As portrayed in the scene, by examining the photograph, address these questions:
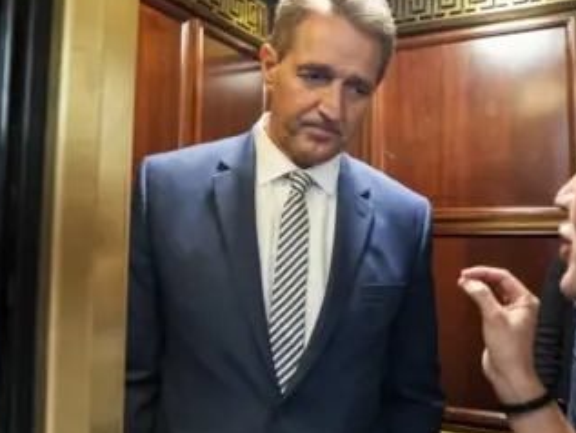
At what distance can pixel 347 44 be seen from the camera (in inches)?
43.9

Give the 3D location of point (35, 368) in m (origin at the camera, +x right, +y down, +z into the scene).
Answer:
(-0.11, 0.07, 0.33)

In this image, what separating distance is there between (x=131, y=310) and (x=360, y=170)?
0.42 meters

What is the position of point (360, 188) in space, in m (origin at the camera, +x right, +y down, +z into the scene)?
(0.12, -0.04, 1.12)

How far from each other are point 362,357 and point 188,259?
0.94 ft

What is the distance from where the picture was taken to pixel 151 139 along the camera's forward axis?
6.70 feet

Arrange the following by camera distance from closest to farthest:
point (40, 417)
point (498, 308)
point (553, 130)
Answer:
point (40, 417)
point (498, 308)
point (553, 130)

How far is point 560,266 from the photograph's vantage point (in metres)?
1.74

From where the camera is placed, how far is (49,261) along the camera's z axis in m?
0.33

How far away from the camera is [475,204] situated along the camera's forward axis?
2180mm

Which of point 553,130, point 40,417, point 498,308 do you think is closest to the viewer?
point 40,417

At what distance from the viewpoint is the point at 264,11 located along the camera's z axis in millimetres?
2525

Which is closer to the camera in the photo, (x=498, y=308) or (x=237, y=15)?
(x=498, y=308)

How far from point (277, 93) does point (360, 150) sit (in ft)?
4.25

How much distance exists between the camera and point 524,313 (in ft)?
3.16

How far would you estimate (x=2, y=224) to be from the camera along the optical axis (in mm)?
336

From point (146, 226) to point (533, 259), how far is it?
1382 millimetres

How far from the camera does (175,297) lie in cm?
101

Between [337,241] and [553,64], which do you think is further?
[553,64]

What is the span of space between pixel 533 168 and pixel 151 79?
114 centimetres

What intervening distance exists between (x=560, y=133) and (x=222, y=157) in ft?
4.34

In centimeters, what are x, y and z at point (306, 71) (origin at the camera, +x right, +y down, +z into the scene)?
(3, -22, 111)

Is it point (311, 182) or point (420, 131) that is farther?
point (420, 131)
